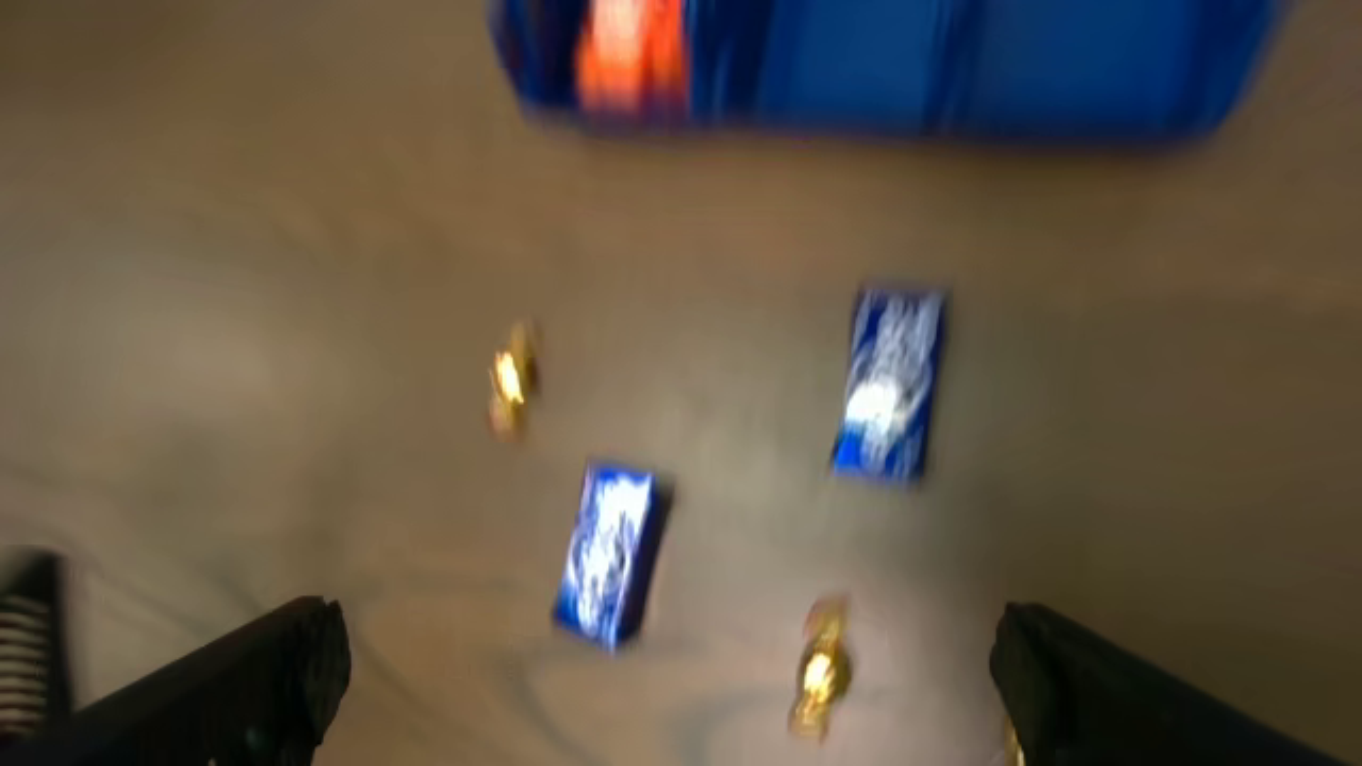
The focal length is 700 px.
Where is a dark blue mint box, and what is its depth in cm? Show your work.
Location: (901, 315)
Opposite edges: (850, 377), (932, 389)
Apparent size = √((932 − 850)² + (389 − 377)²) = 83 px
True size ≈ 3.9 cm
Depth = focal length × true size / apparent size = 700 × 3.9 / 83 = 32.9 cm
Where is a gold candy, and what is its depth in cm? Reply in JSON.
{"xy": [824, 662], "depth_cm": 32.8}
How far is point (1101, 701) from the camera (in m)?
0.07
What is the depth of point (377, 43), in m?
0.57
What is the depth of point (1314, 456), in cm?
28.3
